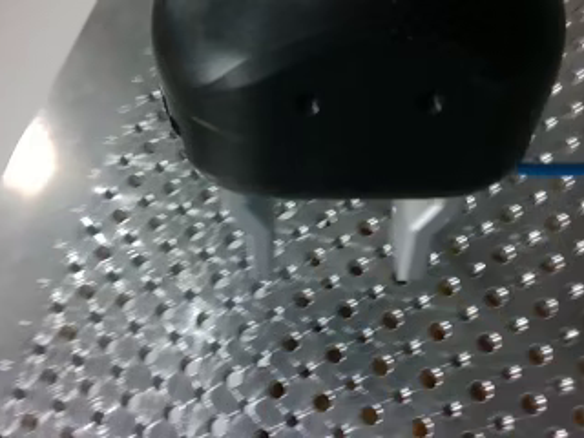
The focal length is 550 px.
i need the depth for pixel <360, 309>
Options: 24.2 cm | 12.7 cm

24.2 cm

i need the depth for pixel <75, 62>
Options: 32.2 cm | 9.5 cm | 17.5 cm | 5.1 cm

32.2 cm

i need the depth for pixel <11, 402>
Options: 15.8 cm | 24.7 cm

24.7 cm

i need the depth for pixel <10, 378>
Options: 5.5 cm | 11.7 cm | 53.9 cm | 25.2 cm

25.2 cm

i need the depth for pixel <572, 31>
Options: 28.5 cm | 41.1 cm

28.5 cm

